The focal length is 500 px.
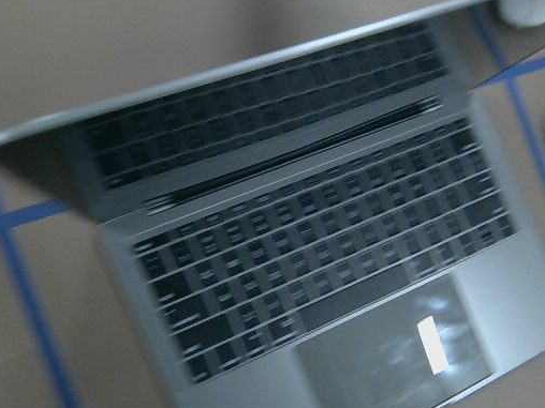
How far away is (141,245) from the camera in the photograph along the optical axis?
1.093 ft

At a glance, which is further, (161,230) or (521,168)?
(521,168)

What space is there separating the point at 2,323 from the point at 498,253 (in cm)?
35.5

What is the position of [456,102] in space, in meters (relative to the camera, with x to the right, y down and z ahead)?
(0.146, -0.081, 0.392)

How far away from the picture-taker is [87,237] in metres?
0.33

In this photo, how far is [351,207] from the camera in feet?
1.20

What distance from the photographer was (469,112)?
1.292 ft

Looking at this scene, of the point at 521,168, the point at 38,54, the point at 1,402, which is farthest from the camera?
the point at 521,168

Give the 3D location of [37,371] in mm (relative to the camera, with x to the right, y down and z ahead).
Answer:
(-147, 105, 315)

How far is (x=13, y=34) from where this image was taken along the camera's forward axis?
33.5 cm

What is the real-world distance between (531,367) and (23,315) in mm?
375

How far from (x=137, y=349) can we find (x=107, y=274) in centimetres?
5.3

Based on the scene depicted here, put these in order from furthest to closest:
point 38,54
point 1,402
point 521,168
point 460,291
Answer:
point 521,168 → point 460,291 → point 38,54 → point 1,402

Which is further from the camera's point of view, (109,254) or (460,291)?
(460,291)

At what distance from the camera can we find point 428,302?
1.216 ft

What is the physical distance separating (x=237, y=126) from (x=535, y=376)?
307 millimetres

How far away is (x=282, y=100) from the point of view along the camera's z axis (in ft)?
1.00

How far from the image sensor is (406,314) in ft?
1.21

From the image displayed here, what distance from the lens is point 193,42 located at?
14.18 inches

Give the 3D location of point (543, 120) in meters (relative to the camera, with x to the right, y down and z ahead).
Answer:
(0.232, -0.072, 0.418)

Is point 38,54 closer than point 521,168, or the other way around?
point 38,54

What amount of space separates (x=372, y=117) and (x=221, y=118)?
0.418ft

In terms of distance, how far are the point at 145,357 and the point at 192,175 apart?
0.407ft
